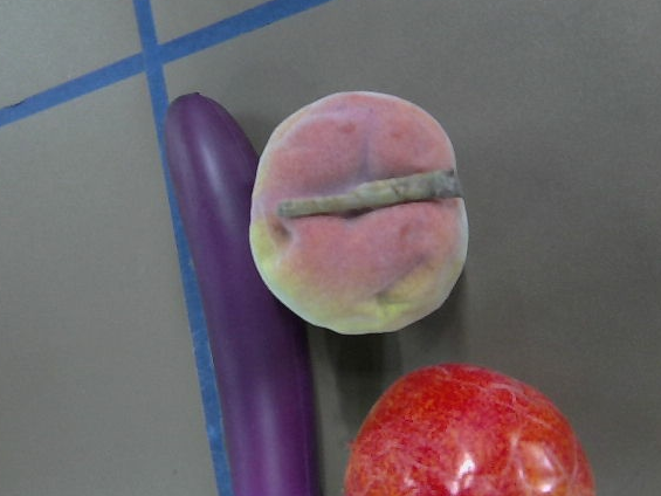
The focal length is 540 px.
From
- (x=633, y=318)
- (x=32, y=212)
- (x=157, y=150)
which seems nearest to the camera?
(x=633, y=318)

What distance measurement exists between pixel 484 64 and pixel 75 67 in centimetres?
21.1

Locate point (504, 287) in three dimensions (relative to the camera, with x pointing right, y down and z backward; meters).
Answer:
(0.069, 0.015, -0.212)

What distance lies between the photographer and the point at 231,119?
23.1 centimetres

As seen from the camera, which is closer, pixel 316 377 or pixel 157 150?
pixel 316 377

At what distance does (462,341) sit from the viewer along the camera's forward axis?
21.9 centimetres

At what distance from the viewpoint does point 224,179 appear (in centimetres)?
21.6

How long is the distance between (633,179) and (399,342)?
0.357 ft

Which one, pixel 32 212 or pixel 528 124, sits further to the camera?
pixel 32 212

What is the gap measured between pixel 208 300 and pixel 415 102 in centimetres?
11.7

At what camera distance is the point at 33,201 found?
11.88 inches

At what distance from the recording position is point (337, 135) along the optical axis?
167 millimetres

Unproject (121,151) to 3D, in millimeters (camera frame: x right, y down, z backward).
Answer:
(-107, -50, -278)

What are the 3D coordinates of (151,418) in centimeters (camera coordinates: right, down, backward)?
(-9.1, 8.7, -27.8)

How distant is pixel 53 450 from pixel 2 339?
7.0cm

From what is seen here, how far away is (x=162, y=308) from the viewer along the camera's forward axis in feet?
0.894

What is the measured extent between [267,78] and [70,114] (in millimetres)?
118

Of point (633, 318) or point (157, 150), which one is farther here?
point (157, 150)

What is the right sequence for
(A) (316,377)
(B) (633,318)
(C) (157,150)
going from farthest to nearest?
1. (C) (157,150)
2. (A) (316,377)
3. (B) (633,318)

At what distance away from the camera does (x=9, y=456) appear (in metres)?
0.317

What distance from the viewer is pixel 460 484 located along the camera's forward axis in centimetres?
14.6

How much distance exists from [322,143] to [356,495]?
0.110m

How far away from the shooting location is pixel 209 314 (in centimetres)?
21.9
